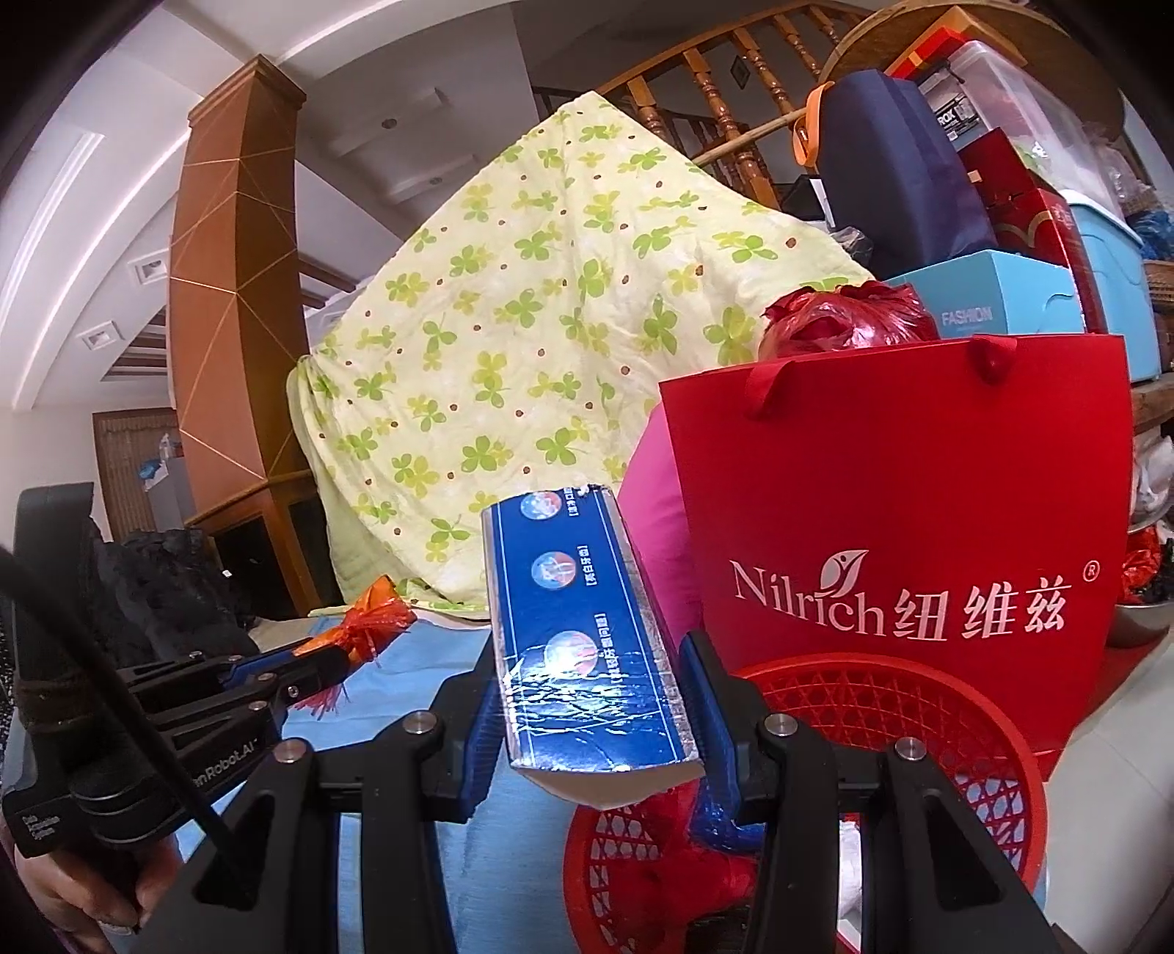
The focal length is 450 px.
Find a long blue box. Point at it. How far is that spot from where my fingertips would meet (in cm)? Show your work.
Where the fingertips would meet: pixel (596, 640), depth ≈ 12.9 cm
Long blue box: pixel (580, 632), depth ≈ 10.6 cm
Forward = object depth - fingertip depth = 10.6 - 12.9 = -2.3 cm
Right of the fingertips ≈ -0.4 cm
Down from the fingertips ≈ -0.9 cm
Total distance = √(forward² + right² + down²) = √((-2.3)² + (-0.4)² + (-0.9)²) = 2.5 cm
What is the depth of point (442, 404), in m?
1.115
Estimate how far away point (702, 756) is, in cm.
8.5
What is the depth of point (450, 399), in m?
1.113
